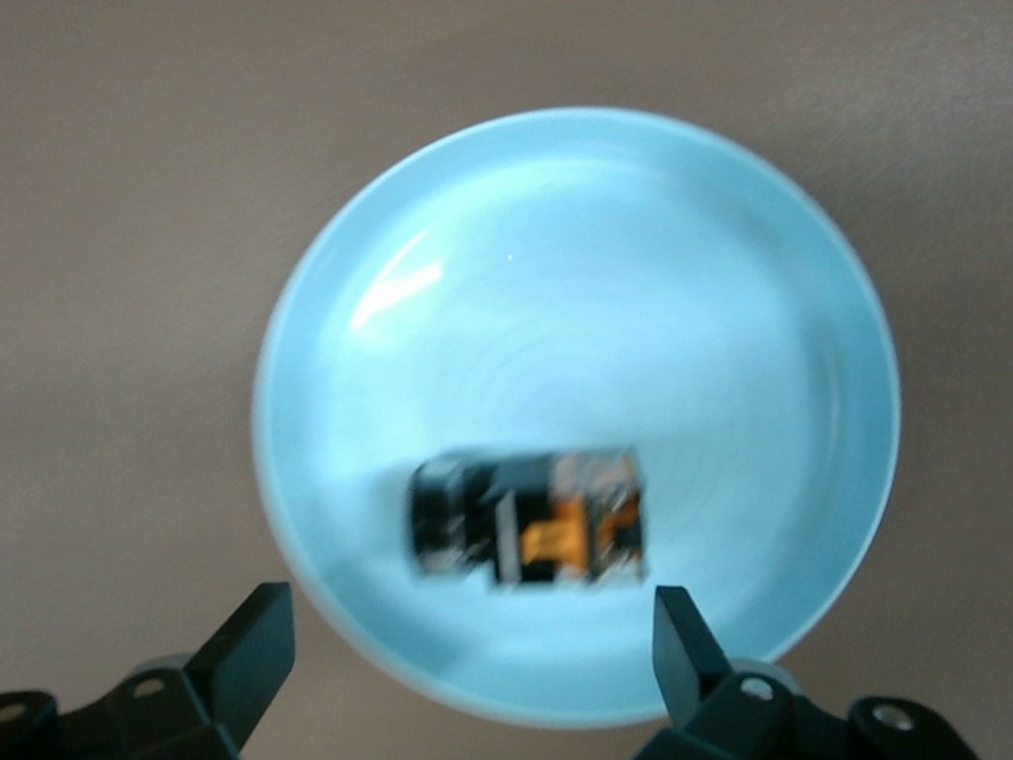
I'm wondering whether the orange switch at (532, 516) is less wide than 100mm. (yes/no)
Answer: yes
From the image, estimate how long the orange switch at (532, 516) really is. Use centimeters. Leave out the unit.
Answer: 6.6
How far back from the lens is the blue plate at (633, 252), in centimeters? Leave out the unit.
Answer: 18.1
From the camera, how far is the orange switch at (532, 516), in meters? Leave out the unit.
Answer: 0.167
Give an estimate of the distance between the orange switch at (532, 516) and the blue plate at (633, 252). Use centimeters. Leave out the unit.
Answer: 8.2
